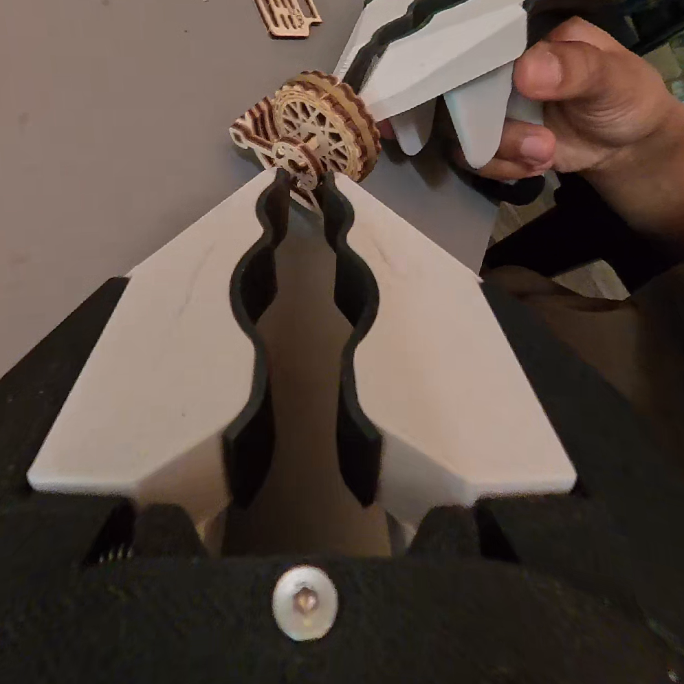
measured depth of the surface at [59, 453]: 7.0 cm.
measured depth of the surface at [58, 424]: 7.2 cm.
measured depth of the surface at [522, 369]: 8.3 cm.
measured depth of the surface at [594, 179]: 32.4 cm.
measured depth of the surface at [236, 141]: 15.5 cm.
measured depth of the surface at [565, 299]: 32.3 cm.
